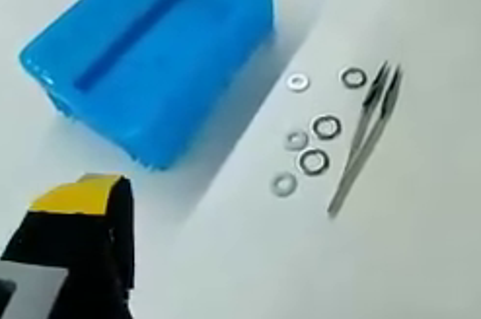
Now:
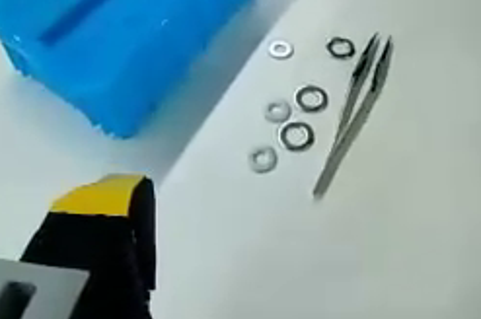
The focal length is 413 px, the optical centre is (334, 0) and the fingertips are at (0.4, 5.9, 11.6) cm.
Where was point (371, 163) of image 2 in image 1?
[383, 184]
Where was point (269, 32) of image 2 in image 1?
[287, 66]
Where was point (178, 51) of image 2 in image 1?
[205, 90]
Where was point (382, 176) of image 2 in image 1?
[391, 195]
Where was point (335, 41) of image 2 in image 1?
[349, 72]
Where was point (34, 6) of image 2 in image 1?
[71, 54]
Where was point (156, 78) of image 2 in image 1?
[187, 116]
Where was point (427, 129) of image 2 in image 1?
[433, 151]
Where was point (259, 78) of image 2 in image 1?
[279, 110]
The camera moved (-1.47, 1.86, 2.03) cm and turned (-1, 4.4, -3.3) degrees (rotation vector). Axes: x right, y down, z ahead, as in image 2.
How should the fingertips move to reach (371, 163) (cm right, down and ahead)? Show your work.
Same point in image 1: (383, 184)
Lens distortion: significant, but it mostly cancels in the depth
Without the rotation = (383, 184) rotated by (1, -4.4, 3.3) degrees = (341, 176)
Disparity in x = 341 - 371 = -30 px
Pixels from centre = 341 - 334 = 7 px
Depth = (focal length * move right - pixels from centre * move ahead) / disparity = (413 * (-1.47) - 7 * 2.03) / (-30) = (-607.11 - 14.21) / (-30) = -621.32 / (-30) = 20.7 cm
Right of the camera ≈ 2.0 cm
Down from the camera ≈ 8.6 cm
From the fingertips = (right, down, depth) - fingertips = (2.0, 8.6, 20.7) - (0.4, 5.9, 11.6) = (1.6, 2.7, 9.1) cm
Is that point where the fingertips would close? no
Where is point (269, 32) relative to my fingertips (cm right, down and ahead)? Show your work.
Same point in image 1: (287, 66)
Lens distortion: small
Without the rotation = (287, 66) rotated by (1, -4.4, 3.3) degrees = (251, 56)
Disparity in y = 56 - 32 = 24 px
Pixels from centre = 56 - 0 = 56 px
Depth = (focal length * move down - pixels from centre * move ahead) / disparity = (413 * 1.86 - 56 * 2.03) / 24 = (768.18 - 113.68) / 24 = 654.5 / 24 = 27.3 cm
Right of the camera = (x - centre x) * depth / focal length = (269 - 334) * 27.3 / 413 = -4.3 cm
Down from the camera = (y - centre y) * depth / focal length = (32 - 0) * 27.3 / 413 = 2.1 cm
From the fingertips = (right, down, depth) - fingertips = (-4.3, 2.1, 27.3) - (0.4, 5.9, 11.6) = (-4.7, -3.8, 15.7) cm
Is that point where the fingertips would close? no
